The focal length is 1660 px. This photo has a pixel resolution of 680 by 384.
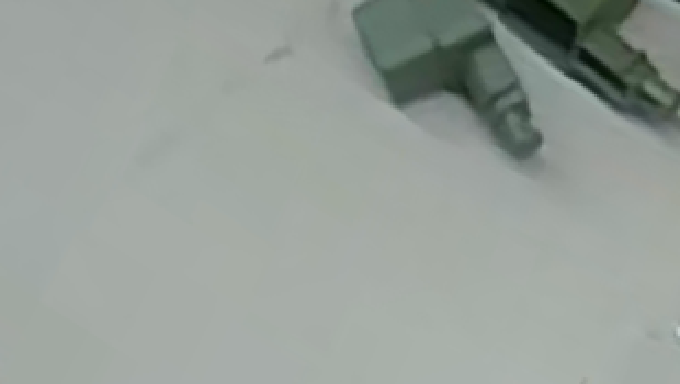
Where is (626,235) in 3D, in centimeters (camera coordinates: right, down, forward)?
(5.9, 0.9, 33.8)

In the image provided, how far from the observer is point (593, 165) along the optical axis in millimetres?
346

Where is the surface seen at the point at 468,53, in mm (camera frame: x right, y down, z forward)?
(27, -29, 346)

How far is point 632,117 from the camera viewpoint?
34.9cm

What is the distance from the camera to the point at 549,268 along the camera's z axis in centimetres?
33.9

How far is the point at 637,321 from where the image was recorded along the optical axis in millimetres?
330

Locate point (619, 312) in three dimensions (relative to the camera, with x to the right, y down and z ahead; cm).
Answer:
(5.6, 2.4, 33.2)

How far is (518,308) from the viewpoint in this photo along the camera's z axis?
33.7cm

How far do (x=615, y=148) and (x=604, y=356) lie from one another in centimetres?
4.6

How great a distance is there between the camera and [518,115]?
1.118ft

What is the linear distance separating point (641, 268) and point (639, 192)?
1.7 cm

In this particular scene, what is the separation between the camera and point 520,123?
0.341 m

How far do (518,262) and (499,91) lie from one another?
35 mm

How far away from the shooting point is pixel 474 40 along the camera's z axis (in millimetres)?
345

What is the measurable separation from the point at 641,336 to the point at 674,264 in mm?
17

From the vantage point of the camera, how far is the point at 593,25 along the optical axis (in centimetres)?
34.6
